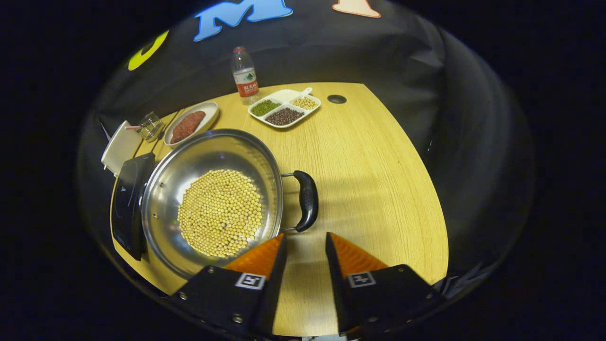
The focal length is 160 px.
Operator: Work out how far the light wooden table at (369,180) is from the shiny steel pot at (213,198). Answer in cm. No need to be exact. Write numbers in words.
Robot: twenty-six centimetres
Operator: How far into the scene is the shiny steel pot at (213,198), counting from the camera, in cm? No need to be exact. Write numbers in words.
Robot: twenty-two centimetres
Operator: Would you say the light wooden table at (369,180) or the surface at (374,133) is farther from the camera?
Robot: the surface at (374,133)
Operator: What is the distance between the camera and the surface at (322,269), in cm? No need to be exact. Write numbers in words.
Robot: sixteen centimetres
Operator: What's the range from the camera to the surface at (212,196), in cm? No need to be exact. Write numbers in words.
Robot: twenty-two centimetres
